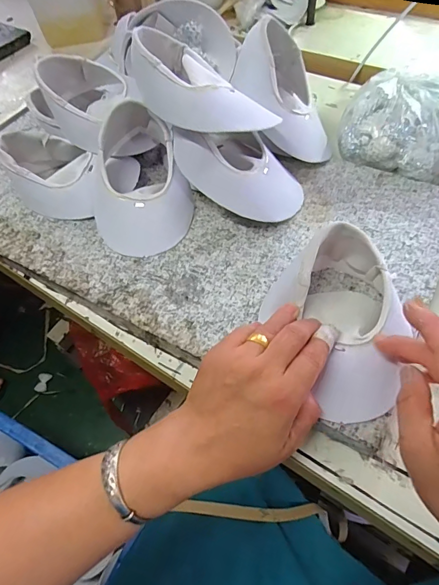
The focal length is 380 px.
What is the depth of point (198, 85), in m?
0.333
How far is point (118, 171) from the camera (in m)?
0.362
